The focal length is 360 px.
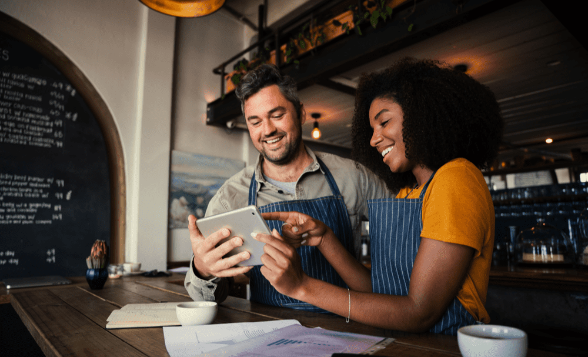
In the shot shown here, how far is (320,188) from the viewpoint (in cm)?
172

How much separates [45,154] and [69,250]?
0.98 m

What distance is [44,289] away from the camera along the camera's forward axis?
1794 millimetres

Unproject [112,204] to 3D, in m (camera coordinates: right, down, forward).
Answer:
(-1.98, 0.28, 3.88)

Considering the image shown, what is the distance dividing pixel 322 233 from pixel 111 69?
380 centimetres

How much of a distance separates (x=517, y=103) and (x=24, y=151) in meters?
5.77

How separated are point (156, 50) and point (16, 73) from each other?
1.45 metres

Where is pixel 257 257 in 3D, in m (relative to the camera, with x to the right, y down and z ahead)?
(-0.11, 0.24, 1.07)

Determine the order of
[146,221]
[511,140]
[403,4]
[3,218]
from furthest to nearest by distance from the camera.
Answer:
[511,140], [146,221], [3,218], [403,4]

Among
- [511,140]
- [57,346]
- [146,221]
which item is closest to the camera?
[57,346]

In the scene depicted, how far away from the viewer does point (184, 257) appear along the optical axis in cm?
450

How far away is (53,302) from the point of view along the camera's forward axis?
1459 millimetres

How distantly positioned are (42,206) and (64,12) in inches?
81.0

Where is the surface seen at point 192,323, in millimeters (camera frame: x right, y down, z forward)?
(-291, 416, 1022)

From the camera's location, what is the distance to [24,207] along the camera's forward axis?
3.36m

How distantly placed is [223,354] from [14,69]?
13.0 ft

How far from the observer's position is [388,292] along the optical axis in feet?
3.59

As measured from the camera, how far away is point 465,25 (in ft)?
9.19

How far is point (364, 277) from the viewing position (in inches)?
51.9

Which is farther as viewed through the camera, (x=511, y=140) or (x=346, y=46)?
(x=511, y=140)

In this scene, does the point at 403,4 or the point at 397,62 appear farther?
the point at 403,4

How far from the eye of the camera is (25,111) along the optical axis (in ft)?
11.3

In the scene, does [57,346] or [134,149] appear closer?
[57,346]
